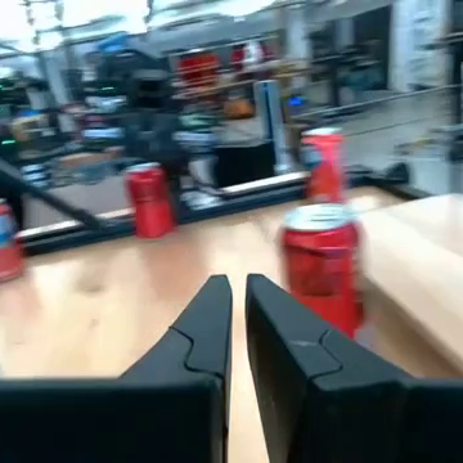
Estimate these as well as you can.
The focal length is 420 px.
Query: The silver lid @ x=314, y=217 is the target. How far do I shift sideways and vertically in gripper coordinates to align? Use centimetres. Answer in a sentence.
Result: Go 8.3 centimetres to the right and 5.2 centimetres down.
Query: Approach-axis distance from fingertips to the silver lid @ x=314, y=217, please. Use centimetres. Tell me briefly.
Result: About 21.9 centimetres.
